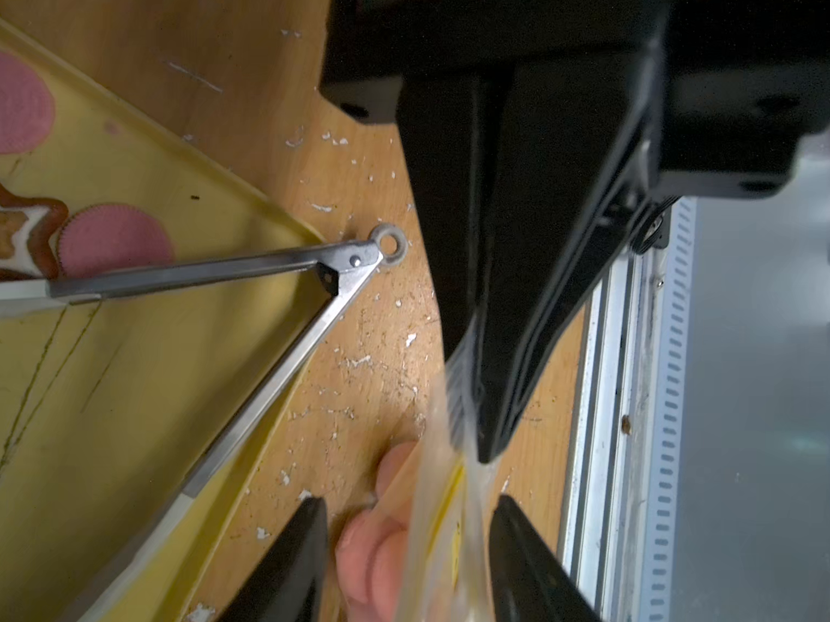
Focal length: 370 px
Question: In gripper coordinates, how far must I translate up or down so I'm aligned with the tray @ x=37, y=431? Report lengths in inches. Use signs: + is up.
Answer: -1

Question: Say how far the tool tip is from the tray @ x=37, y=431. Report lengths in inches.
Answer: 7

